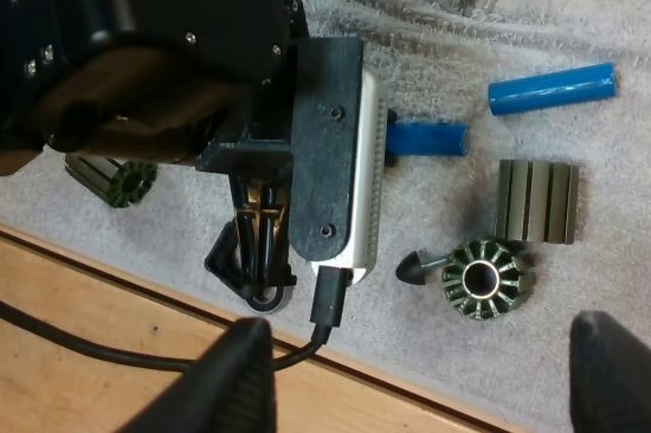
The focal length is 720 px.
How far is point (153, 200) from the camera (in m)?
0.479
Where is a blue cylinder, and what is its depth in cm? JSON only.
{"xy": [591, 83], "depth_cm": 36.6}
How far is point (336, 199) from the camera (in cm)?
27.0
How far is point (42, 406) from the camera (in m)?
0.502
